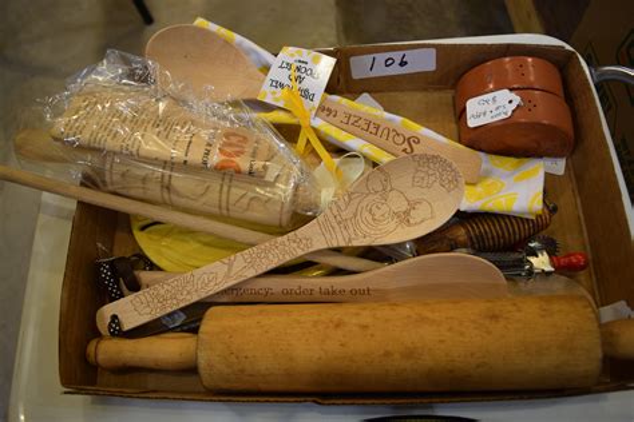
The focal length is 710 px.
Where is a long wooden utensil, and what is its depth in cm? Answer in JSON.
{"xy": [368, 283], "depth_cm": 54.1}
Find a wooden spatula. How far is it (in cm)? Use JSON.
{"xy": [340, 226], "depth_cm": 55.0}
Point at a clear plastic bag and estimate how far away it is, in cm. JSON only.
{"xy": [171, 147], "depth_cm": 55.3}
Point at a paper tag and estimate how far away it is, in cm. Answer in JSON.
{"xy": [393, 63], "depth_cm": 65.4}
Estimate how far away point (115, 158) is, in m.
0.565
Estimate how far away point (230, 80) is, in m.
0.657
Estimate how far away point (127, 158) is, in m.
0.562
